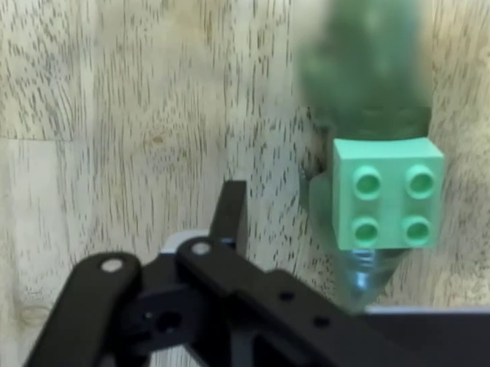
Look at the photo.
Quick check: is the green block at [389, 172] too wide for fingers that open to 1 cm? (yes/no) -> Yes.
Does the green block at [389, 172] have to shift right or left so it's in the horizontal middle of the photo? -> Left.
